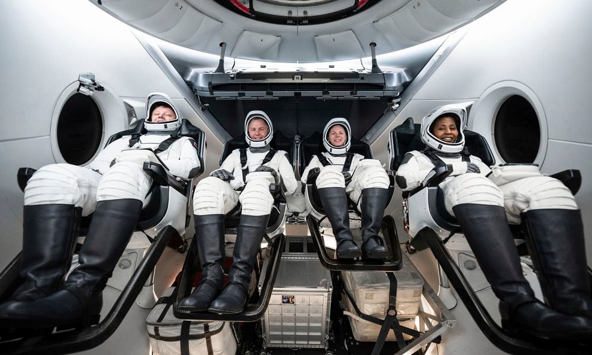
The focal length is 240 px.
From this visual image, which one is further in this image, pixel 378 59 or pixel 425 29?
pixel 378 59

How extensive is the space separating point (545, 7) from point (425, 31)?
0.78 metres

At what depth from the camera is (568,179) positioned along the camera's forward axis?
1.18 metres

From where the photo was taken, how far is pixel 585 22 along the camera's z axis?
4.44 feet

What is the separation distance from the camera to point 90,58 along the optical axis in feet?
6.32

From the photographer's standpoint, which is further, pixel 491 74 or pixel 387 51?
pixel 387 51

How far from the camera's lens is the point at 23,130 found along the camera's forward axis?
1462mm

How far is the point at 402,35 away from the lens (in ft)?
7.52

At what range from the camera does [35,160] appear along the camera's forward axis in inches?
59.3

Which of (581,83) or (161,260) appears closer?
(581,83)

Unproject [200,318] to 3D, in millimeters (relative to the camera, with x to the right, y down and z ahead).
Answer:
(-472, 697, 1178)

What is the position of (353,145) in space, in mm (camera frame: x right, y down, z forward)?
(596, -327, 2463)

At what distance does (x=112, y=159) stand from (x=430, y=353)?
9.85ft

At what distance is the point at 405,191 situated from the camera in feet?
5.63

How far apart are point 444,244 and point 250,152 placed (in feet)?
5.48

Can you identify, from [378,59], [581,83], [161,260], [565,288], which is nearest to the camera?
[565,288]

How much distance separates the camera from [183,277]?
1425 mm

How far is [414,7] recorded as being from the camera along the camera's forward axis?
191cm

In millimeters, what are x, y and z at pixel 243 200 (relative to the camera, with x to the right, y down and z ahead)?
(-324, 139, 1459)

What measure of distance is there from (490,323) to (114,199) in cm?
186

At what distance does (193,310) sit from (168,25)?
226cm

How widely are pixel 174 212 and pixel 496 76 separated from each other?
2.72 metres

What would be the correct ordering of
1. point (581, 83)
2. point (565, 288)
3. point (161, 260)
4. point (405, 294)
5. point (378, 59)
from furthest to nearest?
point (378, 59)
point (161, 260)
point (405, 294)
point (581, 83)
point (565, 288)
